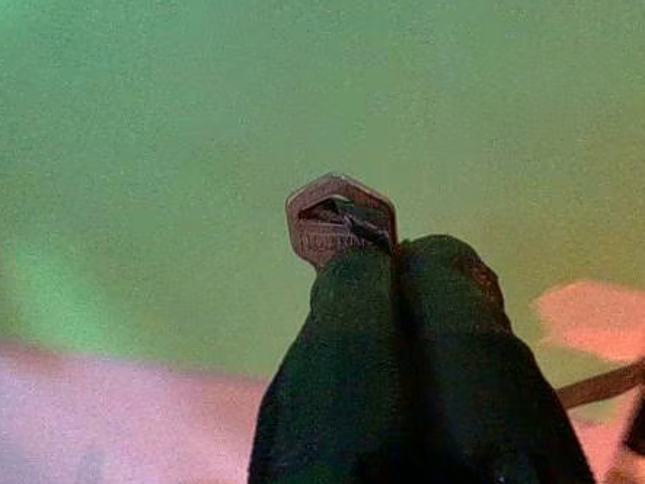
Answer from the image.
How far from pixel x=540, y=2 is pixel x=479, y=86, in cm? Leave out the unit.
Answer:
3.0
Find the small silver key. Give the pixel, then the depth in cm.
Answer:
x=338, y=217, 9.5 cm
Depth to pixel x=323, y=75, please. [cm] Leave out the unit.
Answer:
17.9
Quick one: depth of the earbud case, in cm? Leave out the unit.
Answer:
Can't see any earbud case.
